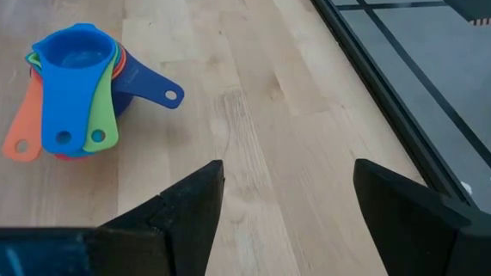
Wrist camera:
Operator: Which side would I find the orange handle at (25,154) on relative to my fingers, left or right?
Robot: My answer: left.
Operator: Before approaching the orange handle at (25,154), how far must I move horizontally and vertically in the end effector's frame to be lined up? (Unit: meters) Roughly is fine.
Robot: You'd move 0.19 m to the left and 0.04 m down.
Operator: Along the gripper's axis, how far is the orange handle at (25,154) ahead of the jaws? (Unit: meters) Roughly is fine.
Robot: About 0.09 m, forward only.
